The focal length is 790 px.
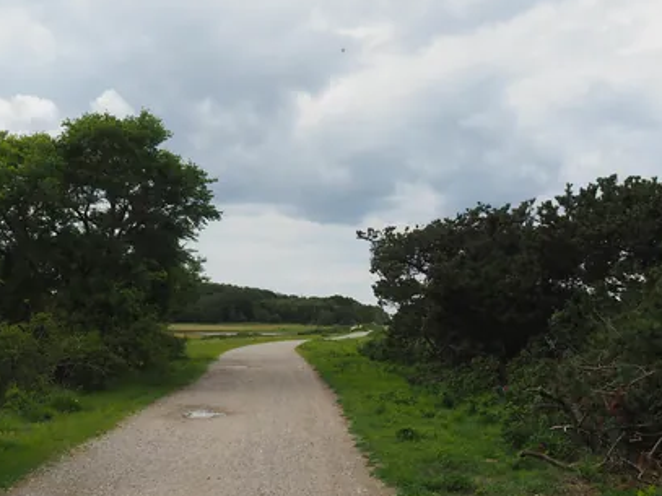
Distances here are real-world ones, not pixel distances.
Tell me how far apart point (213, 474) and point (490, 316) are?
1311cm

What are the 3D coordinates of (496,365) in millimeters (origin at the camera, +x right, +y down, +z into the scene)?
(4527, 3245, 22029)

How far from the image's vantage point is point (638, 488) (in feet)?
31.8

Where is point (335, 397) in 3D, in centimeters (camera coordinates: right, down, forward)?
(13, 402, 2099)

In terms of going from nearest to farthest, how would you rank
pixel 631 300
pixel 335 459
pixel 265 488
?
pixel 265 488 < pixel 335 459 < pixel 631 300

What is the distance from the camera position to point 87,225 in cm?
2459

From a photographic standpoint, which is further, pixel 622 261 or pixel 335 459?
pixel 622 261

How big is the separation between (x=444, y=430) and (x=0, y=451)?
801 centimetres

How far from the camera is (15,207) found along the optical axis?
2282 cm

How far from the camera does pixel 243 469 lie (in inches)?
436

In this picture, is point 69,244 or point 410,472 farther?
point 69,244

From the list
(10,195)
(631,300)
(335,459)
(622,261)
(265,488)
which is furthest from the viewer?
(10,195)

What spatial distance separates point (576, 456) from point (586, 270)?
30.5 feet

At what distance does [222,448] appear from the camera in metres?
12.8

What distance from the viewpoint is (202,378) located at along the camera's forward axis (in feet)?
86.4

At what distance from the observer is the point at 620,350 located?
12.1 metres

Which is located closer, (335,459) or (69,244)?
(335,459)

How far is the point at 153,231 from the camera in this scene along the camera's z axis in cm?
2531

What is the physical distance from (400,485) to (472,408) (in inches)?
305

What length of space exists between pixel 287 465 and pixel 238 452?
4.17 feet

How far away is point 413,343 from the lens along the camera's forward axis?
30.6 m

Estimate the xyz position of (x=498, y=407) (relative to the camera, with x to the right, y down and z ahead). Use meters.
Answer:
(3.57, 3.43, 17.10)

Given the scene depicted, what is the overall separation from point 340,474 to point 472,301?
12.2 metres
